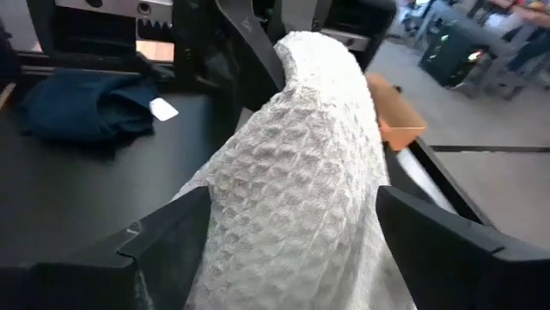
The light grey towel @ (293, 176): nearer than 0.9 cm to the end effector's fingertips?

no

